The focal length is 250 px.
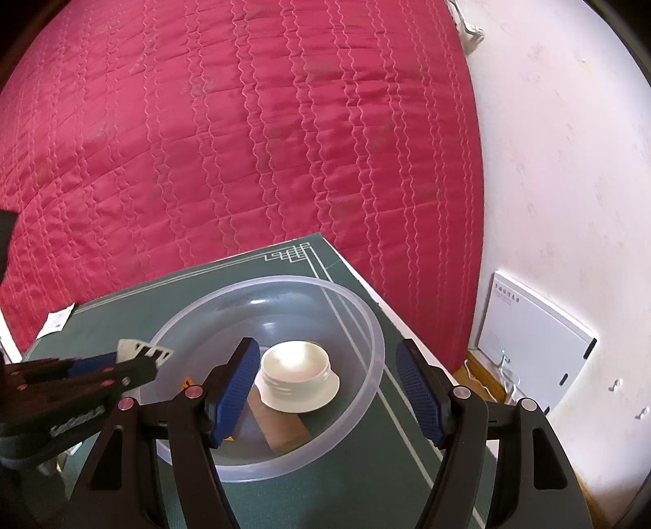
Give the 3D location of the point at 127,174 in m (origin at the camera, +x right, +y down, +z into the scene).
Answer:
(-0.392, -0.199, 0.350)

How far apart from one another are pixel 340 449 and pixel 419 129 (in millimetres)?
589

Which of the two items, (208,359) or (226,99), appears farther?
(226,99)

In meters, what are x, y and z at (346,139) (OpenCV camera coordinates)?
(0.040, -0.271, 0.448)

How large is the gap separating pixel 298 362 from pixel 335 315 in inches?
3.27

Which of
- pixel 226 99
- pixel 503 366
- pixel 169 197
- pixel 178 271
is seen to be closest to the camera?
pixel 226 99

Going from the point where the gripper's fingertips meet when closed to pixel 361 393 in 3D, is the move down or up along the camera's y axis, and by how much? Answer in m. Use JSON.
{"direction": "down", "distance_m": 0.036}

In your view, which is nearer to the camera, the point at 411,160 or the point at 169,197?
the point at 169,197

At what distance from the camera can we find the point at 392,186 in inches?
20.12

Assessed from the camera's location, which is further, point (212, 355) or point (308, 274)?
point (308, 274)

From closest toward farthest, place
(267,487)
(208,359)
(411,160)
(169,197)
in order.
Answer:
(267,487) → (208,359) → (169,197) → (411,160)

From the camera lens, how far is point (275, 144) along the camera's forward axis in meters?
0.418

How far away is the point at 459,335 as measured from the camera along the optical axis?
2.589 ft

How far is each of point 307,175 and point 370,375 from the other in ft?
1.342

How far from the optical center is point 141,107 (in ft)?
0.986

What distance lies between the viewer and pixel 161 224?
415 millimetres

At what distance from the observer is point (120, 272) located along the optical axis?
413 mm

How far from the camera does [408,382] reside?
9.3cm

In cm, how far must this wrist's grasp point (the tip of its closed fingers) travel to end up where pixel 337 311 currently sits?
11.6

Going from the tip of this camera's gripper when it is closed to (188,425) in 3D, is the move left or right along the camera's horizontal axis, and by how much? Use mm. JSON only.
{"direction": "left", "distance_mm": 41}

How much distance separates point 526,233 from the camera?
507mm

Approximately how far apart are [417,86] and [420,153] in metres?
0.168

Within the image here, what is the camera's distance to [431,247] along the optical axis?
23.32 inches

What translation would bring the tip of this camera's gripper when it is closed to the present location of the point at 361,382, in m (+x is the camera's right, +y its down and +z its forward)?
(0.026, 0.046, 0.052)

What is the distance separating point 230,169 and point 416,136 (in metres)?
0.403

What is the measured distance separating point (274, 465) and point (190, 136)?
497mm

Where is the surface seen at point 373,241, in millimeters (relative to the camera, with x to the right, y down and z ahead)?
(105, -75, 546)
